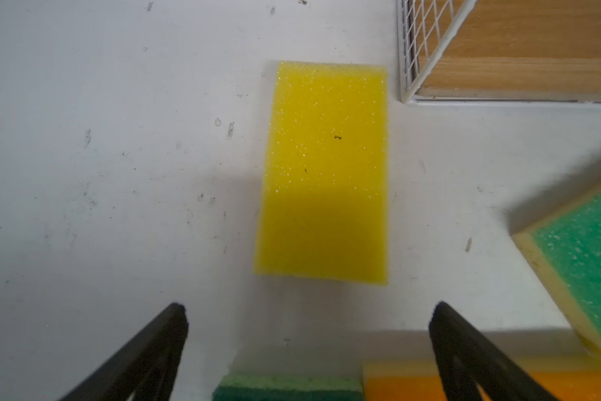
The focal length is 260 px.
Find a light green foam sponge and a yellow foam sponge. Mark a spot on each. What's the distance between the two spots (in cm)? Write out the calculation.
Light green foam sponge: pixel (597, 252), depth: about 12.4 cm
Yellow foam sponge: pixel (324, 214), depth: about 13.7 cm
Offset in the image plane: about 13.2 cm
Depth offset = 13.7 - 12.4 = 1.3 cm
Total distance = sqrt(offset in the image plane^2 + depth offset^2) = sqrt(13.2^2 + 1.3^2) = 13.3 cm
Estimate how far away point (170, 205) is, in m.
0.16
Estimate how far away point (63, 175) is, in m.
0.17
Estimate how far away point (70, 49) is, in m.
0.20
